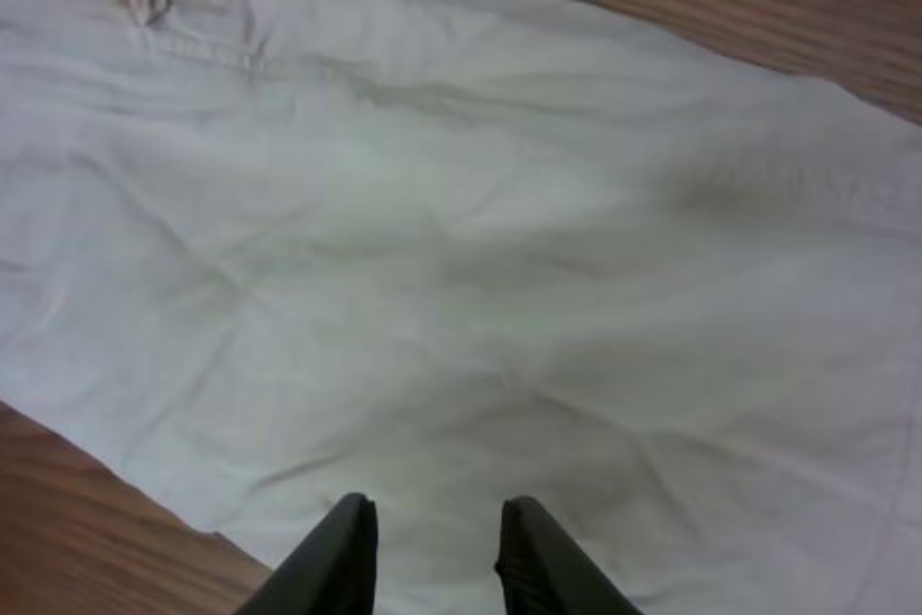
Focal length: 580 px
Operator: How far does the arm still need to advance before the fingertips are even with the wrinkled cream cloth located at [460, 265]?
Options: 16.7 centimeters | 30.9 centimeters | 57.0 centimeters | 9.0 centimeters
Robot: 16.7 centimeters
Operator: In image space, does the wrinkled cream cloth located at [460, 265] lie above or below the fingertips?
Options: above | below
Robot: above
